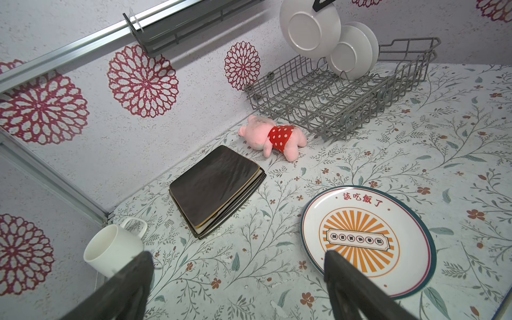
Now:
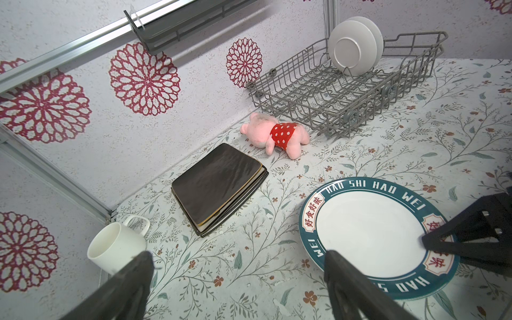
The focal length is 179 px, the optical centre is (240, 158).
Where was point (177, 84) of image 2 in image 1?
[175, 86]
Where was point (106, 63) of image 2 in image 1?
[104, 65]
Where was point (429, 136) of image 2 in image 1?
[423, 139]
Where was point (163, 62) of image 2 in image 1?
[162, 65]
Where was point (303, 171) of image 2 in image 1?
[300, 173]
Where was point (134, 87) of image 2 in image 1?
[132, 89]
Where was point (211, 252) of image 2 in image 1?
[208, 255]
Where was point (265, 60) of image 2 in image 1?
[263, 63]
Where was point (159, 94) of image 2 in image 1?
[157, 96]
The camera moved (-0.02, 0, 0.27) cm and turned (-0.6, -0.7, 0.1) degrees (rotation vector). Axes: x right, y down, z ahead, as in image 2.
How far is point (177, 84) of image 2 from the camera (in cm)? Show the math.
In image 1: (175, 86)
Lens distortion: small
With the camera's turn undone = (175, 86) rotated by (0.6, 0.7, -0.1) degrees = (177, 84)
Parallax in x = 177 - 177 = 0 px, too small to triangulate
Estimated depth ≈ 63.8 cm
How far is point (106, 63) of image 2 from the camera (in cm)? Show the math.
In image 1: (104, 65)
Lens distortion: small, but non-square pixels can throw off triangulation
Estimated depth ≈ 52.5 cm
